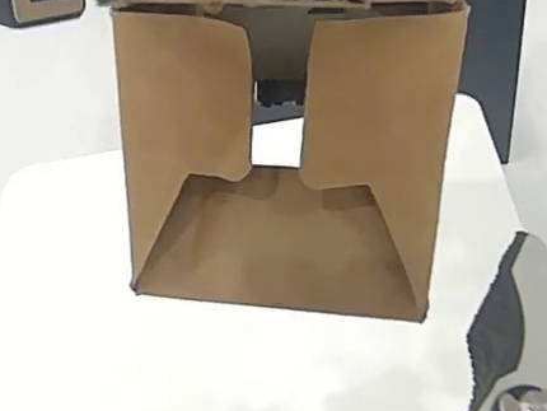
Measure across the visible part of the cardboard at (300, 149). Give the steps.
Actual size ≈ 7.6 cm
Opposite edges: (122, 146), (445, 152)
Size in pixels = √((445 − 122)² + (152 − 146)²) = 323 px
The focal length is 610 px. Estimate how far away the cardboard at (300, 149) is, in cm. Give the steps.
Distance = focal length × actual size / size in pixels = 610 × 7.6 / 323 = 14.4 cm
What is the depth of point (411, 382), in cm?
48.6
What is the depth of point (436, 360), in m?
0.492
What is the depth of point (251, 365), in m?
0.537
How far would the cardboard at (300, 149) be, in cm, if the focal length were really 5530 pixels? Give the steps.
Distance = focal length × actual size / size in pixels = 5530 × 7.6 / 323 = 130.1 cm
